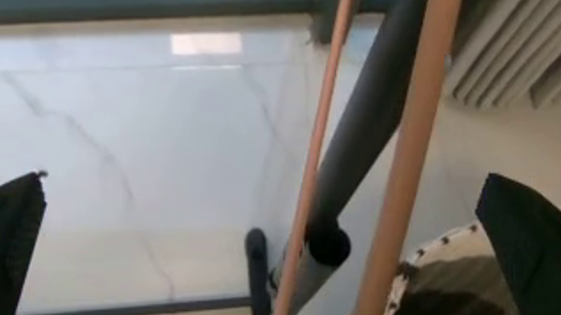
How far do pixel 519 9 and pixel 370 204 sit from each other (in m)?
0.419

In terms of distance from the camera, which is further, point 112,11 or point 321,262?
point 112,11

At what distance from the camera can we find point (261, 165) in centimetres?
114.1

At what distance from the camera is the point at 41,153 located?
43.28 inches

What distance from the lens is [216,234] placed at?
1083 millimetres

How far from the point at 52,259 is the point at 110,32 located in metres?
0.493

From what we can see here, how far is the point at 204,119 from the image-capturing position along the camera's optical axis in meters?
1.162

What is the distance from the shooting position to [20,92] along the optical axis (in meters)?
1.137

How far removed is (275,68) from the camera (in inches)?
47.98

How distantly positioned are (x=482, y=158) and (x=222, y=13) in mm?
610

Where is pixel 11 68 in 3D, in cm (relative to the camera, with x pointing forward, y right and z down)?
(115.3, -56.1, -18.8)

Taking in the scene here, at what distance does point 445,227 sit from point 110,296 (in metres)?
0.654

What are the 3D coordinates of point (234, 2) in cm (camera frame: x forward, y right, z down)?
(121.4, -9.9, -32.0)

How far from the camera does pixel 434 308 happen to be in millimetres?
975

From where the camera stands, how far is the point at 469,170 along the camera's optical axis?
1188 millimetres

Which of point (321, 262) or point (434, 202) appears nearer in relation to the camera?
point (321, 262)

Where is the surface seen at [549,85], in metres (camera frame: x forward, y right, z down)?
(1.195, 0.522, -0.137)

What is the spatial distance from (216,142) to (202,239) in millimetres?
201

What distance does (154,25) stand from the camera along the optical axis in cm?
122.0

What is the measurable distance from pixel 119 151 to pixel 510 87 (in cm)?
77.5
